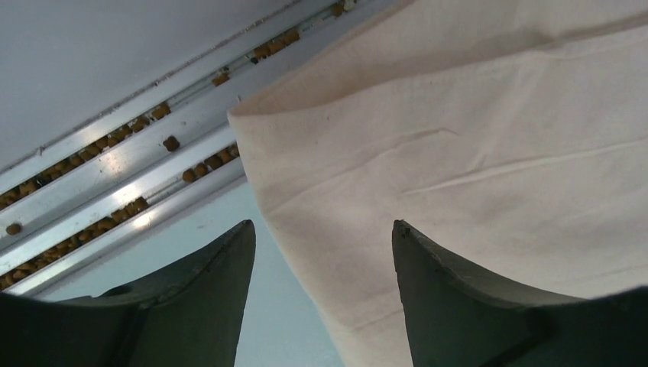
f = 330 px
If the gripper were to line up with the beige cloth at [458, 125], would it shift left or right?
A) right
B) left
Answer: A
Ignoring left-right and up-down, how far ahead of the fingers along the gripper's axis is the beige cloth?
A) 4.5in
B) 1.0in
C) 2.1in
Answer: C
